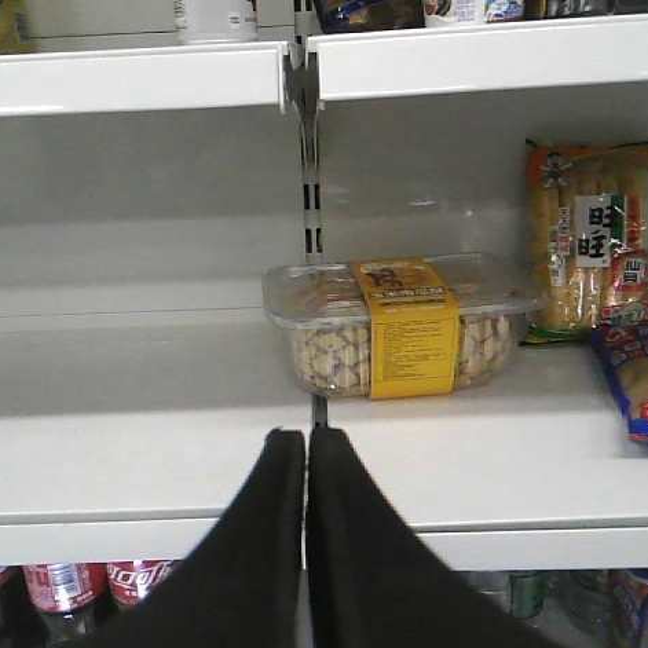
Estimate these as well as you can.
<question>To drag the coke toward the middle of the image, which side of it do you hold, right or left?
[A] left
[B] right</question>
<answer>B</answer>
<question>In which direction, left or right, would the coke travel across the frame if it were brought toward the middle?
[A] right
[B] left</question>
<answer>A</answer>
